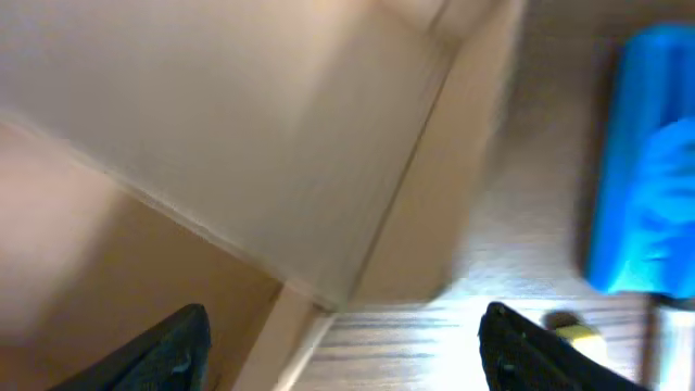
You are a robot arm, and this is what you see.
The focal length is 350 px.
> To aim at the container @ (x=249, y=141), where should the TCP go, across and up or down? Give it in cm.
5.1 centimeters left; 1.8 centimeters up
